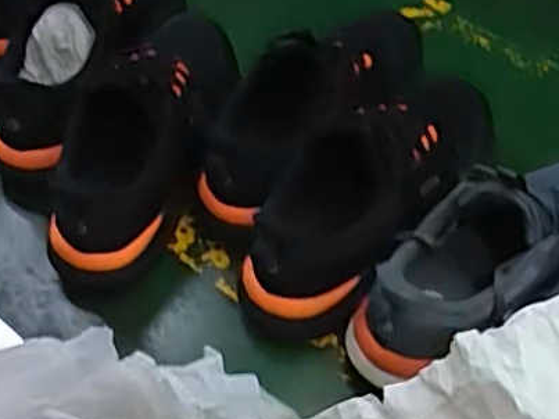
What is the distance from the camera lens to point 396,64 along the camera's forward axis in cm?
82.9

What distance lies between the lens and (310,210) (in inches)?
24.27

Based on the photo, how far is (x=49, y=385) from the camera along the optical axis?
1.705 feet

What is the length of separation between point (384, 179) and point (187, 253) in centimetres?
19.9

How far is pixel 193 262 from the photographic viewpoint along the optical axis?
717 millimetres

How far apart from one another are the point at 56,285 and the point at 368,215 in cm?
28.9

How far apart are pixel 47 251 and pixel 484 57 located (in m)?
0.518

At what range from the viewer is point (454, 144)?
71.6 cm

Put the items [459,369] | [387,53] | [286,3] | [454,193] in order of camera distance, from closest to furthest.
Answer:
[459,369] < [454,193] < [387,53] < [286,3]

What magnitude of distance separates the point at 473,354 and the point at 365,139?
40.5cm

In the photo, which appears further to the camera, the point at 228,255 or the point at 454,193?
the point at 228,255

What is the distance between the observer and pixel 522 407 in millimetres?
224

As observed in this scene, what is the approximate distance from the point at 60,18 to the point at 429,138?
14.07 inches

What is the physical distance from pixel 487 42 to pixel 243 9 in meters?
0.316

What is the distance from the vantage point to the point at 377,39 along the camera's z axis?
2.739 ft

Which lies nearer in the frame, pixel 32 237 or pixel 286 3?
pixel 32 237

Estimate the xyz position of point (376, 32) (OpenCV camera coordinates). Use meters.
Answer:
(0.100, -0.182, 0.839)

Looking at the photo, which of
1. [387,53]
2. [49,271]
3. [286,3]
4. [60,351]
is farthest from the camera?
[286,3]

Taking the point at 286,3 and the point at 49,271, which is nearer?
the point at 49,271

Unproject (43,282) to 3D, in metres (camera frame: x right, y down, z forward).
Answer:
(-0.211, 0.065, 0.706)

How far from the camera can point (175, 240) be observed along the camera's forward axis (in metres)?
0.737

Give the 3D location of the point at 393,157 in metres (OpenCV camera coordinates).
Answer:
(0.089, -0.041, 0.638)

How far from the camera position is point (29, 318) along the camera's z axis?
69.1 cm
